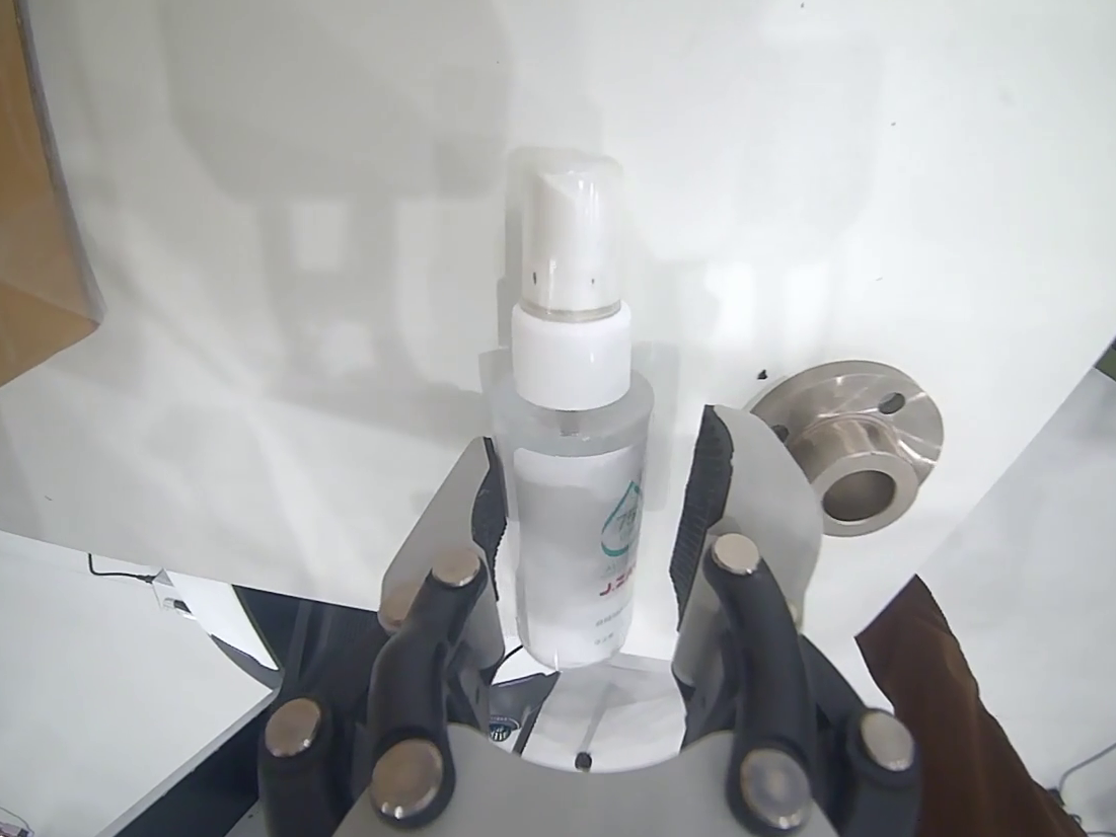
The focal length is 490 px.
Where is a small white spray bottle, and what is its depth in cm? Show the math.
Pixel: (554, 503)
Edges: (494, 422), (652, 403)
Size in the image = √((652 - 494)² + (422 - 403)²) = 159 px
True size ≈ 3.7 cm
Distance from the camera = focal length · true size / size in the image = 490 · 3.7 / 159 = 11.4 cm
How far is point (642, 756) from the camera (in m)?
1.488
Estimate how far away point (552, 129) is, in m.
0.101
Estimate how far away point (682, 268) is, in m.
0.116
